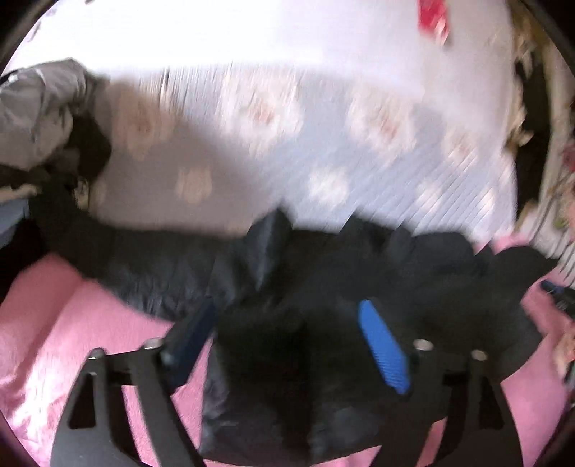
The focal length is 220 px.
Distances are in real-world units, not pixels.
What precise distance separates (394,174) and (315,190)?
0.690ft

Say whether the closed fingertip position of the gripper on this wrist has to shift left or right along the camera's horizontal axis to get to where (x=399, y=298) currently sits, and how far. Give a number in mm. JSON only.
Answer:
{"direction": "right", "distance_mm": 170}

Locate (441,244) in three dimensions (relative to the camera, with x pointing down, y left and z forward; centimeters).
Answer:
(1.1, -31.5, 37.1)

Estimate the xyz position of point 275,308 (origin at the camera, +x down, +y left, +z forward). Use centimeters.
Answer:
(7.9, 1.3, 24.4)

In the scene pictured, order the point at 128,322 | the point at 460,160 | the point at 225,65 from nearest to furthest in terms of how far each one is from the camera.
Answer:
the point at 128,322 → the point at 225,65 → the point at 460,160

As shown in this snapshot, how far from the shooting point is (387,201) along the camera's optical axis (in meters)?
0.495

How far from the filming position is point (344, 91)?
1.395ft

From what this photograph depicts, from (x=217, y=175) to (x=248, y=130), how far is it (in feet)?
0.394

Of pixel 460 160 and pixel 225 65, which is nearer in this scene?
pixel 225 65

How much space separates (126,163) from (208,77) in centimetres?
28.9

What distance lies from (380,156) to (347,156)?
0.290 ft

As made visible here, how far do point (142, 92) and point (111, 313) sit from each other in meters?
0.508

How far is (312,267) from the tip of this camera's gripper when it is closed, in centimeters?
20.0

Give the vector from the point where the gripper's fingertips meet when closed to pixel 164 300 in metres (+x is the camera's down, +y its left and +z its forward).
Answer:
(0.039, 0.146, 0.098)

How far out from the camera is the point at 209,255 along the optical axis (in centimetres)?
30.0

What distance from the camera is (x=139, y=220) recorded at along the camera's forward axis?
441 millimetres

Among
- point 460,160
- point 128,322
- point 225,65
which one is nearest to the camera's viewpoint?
point 128,322

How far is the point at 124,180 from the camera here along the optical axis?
0.427m

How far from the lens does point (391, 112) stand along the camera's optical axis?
17.50 inches

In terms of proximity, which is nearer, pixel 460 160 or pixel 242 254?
pixel 242 254

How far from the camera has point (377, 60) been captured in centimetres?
43.6

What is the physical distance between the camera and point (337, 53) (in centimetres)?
42.7

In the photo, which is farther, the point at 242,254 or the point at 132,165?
the point at 132,165

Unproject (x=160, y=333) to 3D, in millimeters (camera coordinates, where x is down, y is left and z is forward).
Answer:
(117, 158, 225)

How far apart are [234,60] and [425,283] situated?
2.035 ft

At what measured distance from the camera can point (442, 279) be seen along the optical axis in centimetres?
32.0

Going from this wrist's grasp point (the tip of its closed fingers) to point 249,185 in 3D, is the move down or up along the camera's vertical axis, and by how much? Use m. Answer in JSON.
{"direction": "up", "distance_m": 0.151}
